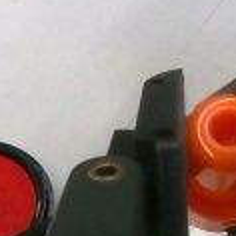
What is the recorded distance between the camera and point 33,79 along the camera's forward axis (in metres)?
0.255

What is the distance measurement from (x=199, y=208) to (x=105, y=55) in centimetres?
17.8

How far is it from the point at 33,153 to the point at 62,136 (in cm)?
1.7

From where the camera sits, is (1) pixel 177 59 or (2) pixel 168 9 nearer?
(1) pixel 177 59

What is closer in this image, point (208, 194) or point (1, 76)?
point (208, 194)

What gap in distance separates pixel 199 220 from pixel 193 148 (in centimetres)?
2.3

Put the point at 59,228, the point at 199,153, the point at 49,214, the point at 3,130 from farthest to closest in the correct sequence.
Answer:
the point at 3,130
the point at 49,214
the point at 199,153
the point at 59,228

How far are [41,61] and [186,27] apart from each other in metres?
0.101

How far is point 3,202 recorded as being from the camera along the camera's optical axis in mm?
190

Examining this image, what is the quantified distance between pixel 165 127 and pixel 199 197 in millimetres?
29

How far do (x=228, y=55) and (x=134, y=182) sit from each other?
0.223 meters

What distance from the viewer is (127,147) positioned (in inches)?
3.78

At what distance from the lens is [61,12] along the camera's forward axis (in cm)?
29.4

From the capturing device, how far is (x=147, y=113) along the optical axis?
0.095m

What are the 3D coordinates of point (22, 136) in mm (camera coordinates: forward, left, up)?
(228, 46, -10)

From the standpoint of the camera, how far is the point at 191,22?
0.983 feet

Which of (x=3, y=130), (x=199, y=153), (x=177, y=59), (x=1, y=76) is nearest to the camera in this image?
(x=199, y=153)

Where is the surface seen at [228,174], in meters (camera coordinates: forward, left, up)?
(0.099, -0.026, -0.013)

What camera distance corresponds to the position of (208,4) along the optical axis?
1.035 feet

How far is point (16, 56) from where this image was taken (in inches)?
10.42

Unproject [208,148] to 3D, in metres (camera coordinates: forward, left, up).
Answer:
(0.099, -0.021, -0.007)

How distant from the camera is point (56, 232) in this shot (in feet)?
0.217

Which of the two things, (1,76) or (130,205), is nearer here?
(130,205)
